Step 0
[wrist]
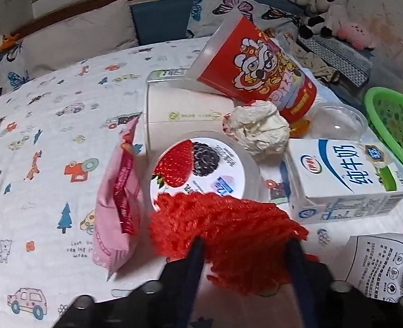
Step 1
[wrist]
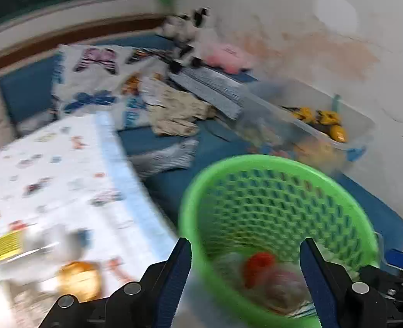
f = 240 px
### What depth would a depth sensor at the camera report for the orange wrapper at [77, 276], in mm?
195 mm.

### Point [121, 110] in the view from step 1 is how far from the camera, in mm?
995 mm.

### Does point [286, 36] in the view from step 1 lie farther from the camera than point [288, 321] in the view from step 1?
Yes.

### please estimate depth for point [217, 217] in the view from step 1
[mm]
390 mm.

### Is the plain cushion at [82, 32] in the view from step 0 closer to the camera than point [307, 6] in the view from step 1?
No.

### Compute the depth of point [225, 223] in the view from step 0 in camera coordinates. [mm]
123 mm.

